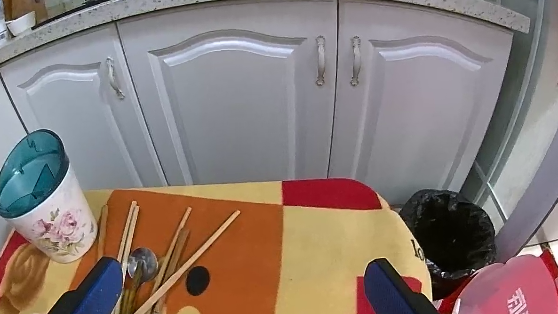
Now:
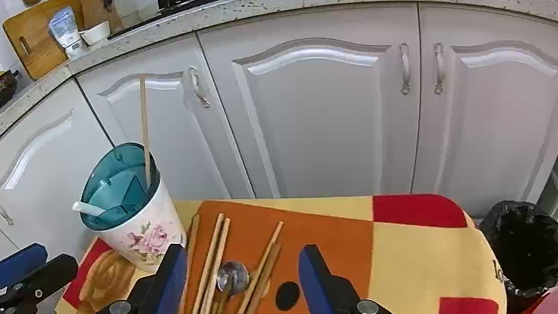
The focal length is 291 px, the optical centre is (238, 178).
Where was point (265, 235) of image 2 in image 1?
[174, 221]
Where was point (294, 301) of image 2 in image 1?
[204, 285]
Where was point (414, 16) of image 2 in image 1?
[334, 10]
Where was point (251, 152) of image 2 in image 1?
[165, 144]
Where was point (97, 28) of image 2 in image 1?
[23, 19]
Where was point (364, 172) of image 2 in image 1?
[277, 160]
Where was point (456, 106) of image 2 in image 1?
[372, 98]
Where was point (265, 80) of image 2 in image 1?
[179, 71]
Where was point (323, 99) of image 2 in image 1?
[236, 90]
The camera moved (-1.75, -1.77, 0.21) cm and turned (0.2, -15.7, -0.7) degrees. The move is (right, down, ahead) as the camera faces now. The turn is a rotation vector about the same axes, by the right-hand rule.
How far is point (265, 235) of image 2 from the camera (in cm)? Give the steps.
Match in image 1: (174, 221)
Lens distortion: small
Corrected for the turn = (174, 221) rotated by (-0.2, 15.7, 0.7) degrees = (254, 221)
Disparity in y = 221 - 235 = -14 px
Pixels from centre = 221 - 178 = 43 px
Depth = (focal length * move down - pixels from centre * move ahead) / disparity = (291 * (-1.77) - 43 * 0.21) / (-14) = (-515.07 - 9.03) / (-14) = -524.1 / (-14) = 37.4 cm
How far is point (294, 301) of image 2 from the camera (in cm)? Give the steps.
Match in image 1: (204, 285)
Lens distortion: too large to triangulate
Depth ~ 29.6 cm
